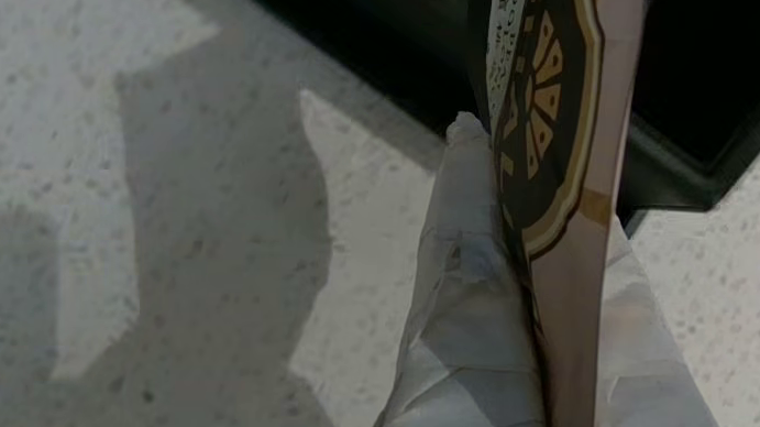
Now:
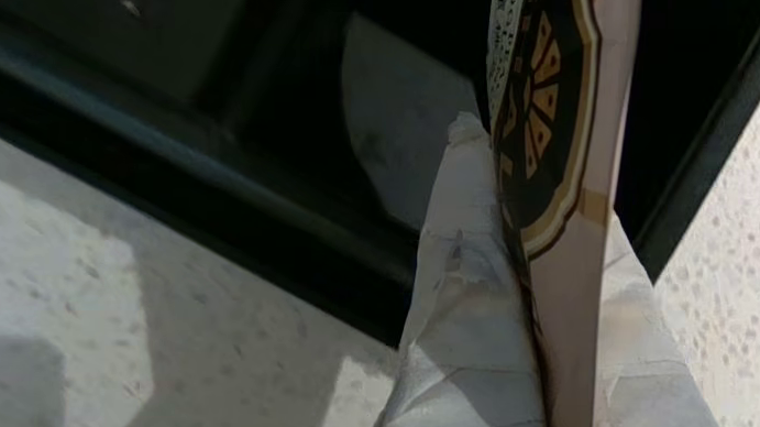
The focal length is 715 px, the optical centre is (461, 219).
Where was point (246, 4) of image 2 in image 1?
out of view
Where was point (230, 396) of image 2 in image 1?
[361, 218]
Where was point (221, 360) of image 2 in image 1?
[356, 186]
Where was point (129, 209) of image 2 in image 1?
[288, 43]
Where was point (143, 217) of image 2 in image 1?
[300, 51]
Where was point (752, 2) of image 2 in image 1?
out of view
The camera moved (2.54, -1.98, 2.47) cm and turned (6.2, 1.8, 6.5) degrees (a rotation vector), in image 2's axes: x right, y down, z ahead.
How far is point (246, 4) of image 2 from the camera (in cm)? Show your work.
In image 1: out of view, so can't triangulate
Estimated depth ≈ 18.7 cm
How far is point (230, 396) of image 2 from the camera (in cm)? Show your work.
In image 1: (361, 218)
Lens distortion: small
Corrected for the turn = (361, 218) rotated by (-6.2, -1.8, -6.5) degrees = (342, 308)
Disparity in x = 342 − 230 = 112 px
Pixels from centre = 342 − 461 = -119 px
Depth = (focal length × move right − pixels from centre × move ahead) ÷ disparity = (715 × 2.54 − (-119) × 2.47) ÷ 112 = (1816.1 − (-293.93)) ÷ 112 = 2110.03 ÷ 112 = 18.8 cm
